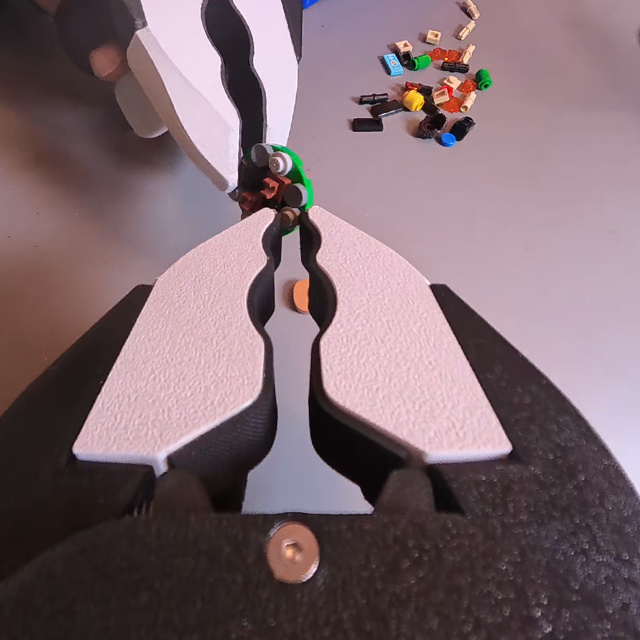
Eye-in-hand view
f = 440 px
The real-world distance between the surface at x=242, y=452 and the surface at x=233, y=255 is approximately 46 mm.
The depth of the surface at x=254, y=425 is 74 mm.
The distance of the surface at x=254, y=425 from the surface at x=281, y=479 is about 107 mm.
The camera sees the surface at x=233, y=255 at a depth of 102 mm.
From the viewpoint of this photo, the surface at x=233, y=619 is 50 mm away.
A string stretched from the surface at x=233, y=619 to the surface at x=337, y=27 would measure 305 mm.
